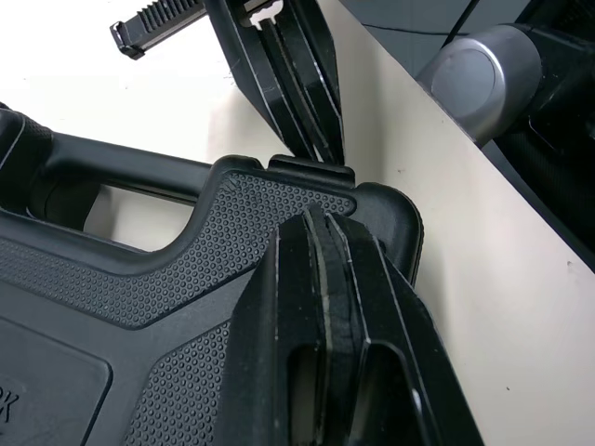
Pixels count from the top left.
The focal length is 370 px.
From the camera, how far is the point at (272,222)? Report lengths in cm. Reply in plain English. The depth is 10.4 cm.
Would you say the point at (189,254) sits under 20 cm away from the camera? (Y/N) Y.
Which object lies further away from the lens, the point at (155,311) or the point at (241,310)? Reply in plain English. The point at (155,311) is further away.
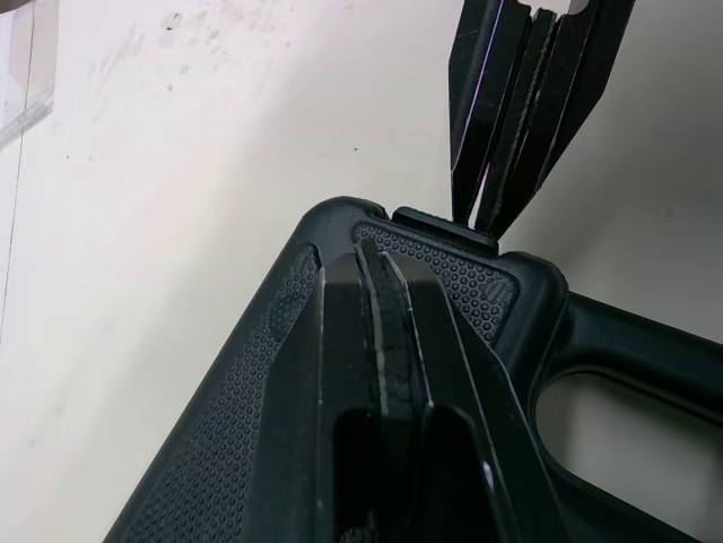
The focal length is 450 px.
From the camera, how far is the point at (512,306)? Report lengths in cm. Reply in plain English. The depth is 9.5 cm.
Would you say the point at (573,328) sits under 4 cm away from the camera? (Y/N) N.
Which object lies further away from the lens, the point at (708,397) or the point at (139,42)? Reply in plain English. The point at (139,42) is further away.
